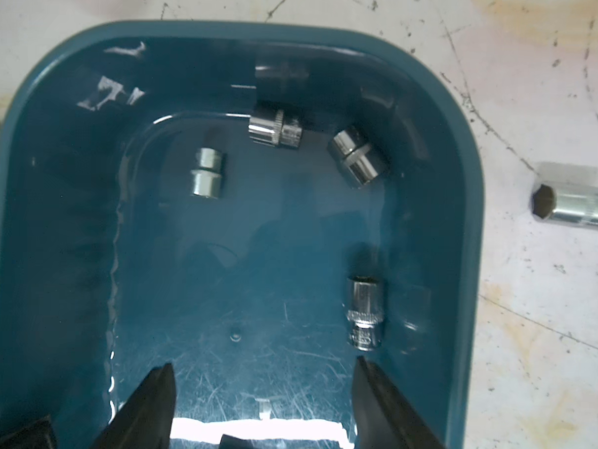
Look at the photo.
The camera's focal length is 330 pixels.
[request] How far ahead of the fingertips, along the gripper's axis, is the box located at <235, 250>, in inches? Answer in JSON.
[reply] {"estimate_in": 3.4}
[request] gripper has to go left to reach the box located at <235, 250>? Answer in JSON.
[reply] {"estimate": true}
